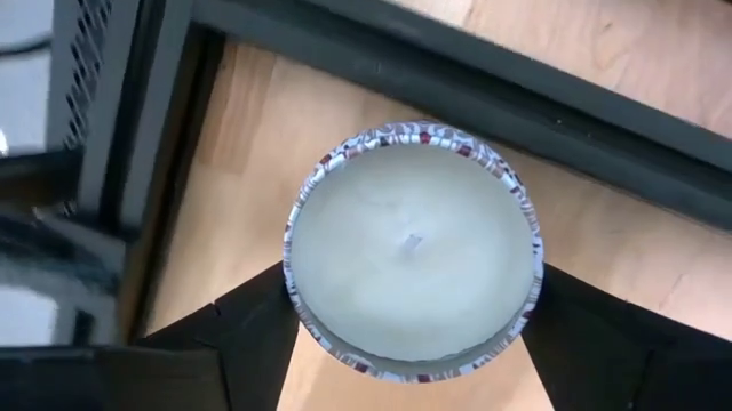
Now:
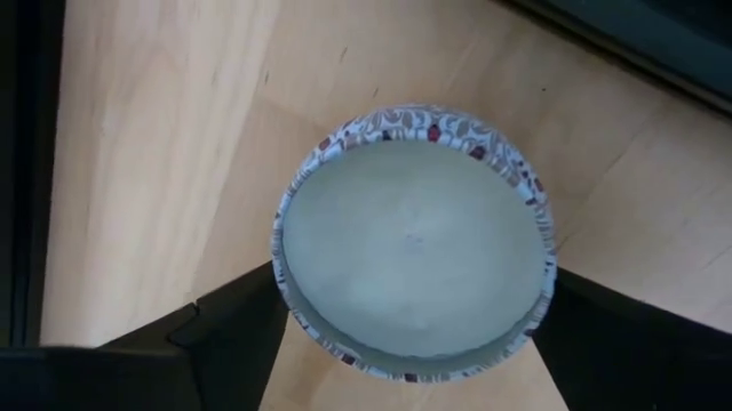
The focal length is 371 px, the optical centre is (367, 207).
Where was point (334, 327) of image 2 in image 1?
moved
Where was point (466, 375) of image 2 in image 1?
moved
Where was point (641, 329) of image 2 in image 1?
on the gripper
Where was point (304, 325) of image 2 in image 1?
moved
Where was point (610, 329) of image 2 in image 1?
on the gripper
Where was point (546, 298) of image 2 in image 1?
on the gripper
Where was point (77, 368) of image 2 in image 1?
on the gripper
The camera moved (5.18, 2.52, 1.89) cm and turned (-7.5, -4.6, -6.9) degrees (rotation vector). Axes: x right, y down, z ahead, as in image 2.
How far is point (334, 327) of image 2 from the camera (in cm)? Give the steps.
Same point in image 1: it moved, so can't triangulate
Depth by eye: about 9.2 cm
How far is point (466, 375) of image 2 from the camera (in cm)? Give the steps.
Same point in image 1: it moved, so can't triangulate
Depth by eye: about 8.3 cm
